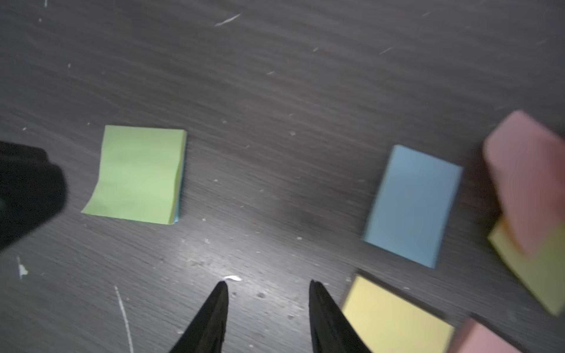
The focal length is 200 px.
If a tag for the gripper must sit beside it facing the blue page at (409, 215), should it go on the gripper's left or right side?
right
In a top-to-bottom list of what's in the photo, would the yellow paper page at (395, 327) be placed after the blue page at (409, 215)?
yes
